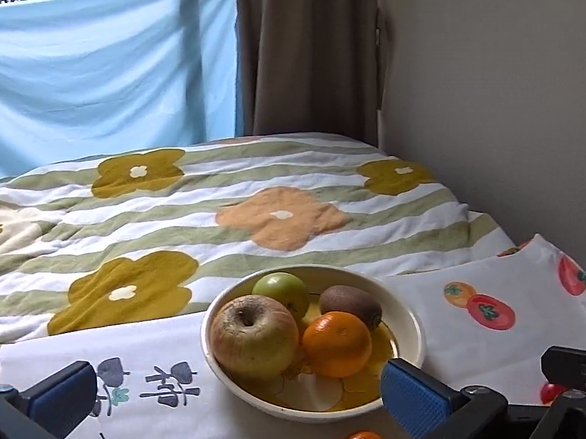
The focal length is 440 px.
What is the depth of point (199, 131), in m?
1.677
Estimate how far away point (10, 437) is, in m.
0.074
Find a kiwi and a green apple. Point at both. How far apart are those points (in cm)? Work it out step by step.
Kiwi: pixel (352, 301), depth: about 40.7 cm
Green apple: pixel (282, 287), depth: about 41.2 cm
Offset in the image plane: about 6.7 cm
Depth offset = 41.2 - 40.7 = 0.5 cm
Straight-line distance = sqrt(offset in the image plane^2 + depth offset^2) = sqrt(6.7^2 + 0.5^2) = 6.7 cm
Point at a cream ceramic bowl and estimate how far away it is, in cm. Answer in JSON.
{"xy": [401, 322], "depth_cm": 40.6}
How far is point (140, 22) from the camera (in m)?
1.396
